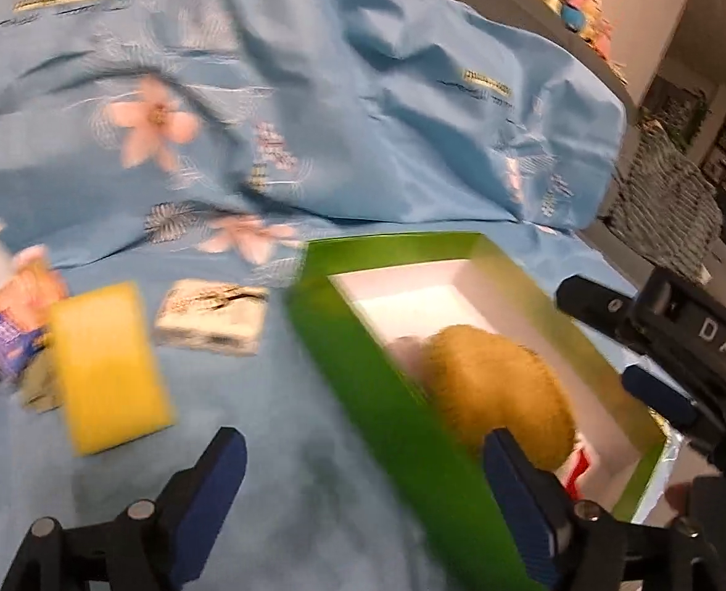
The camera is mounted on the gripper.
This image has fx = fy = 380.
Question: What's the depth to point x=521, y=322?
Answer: That's 34.5 centimeters.

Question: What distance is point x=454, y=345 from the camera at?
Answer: Its depth is about 23.7 centimeters.

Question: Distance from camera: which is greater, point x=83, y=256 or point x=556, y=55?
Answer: Point x=556, y=55, it's more distant.

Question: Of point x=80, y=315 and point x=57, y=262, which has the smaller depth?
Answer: point x=80, y=315

